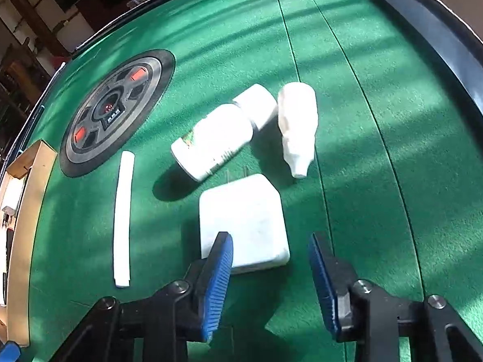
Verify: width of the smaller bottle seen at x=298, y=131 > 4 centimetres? nope
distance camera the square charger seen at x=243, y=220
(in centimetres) 13.5
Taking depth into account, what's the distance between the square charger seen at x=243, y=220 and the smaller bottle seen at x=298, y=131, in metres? 0.066
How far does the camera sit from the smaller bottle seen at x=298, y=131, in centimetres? 15.8
